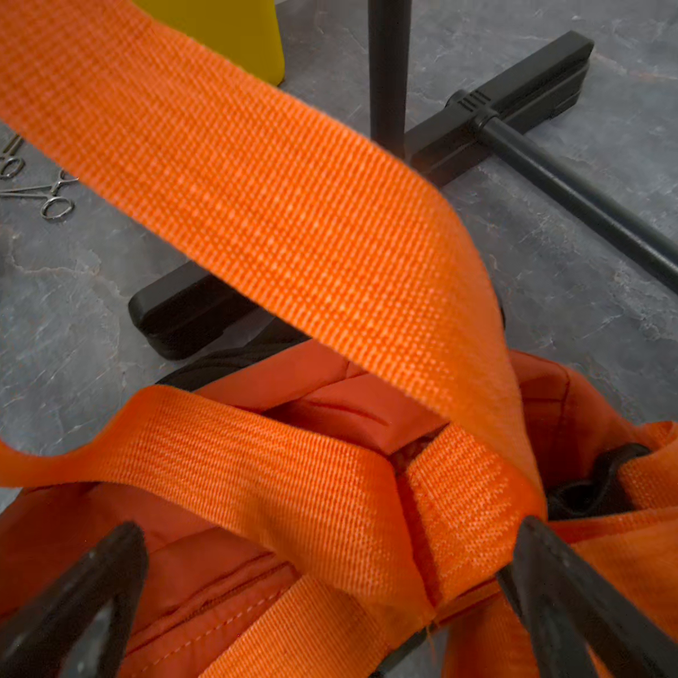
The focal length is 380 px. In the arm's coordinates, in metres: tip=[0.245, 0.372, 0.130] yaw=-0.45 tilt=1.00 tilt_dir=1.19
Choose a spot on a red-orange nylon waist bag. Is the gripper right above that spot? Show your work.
Red-orange nylon waist bag: at (352, 483)
Going straight down, the gripper lands at: (329, 549)
Gap right in the picture ≈ 0.007 m
Gap up in the picture ≈ 0.017 m
Picture right, in the arm's axes = (cos(yaw), sin(yaw)) = (cos(-0.45), sin(-0.45)) = (0.900, -0.435)
Picture up, in the arm's axes = (-sin(yaw), cos(yaw)) = (0.435, 0.900)
Move = gap right · picture right + gap up · picture up = 0.007 · (0.900, -0.435) + 0.017 · (0.435, 0.900) = (0.014, 0.012) m
Goal = tip + move = (0.245, 0.372) + (0.014, 0.012) = (0.259, 0.384) m
Distance to move = √(0.014² + 0.012²) = 0.018 m
Lined up (within 0.02 m)? 0.018 < 0.02, so yes
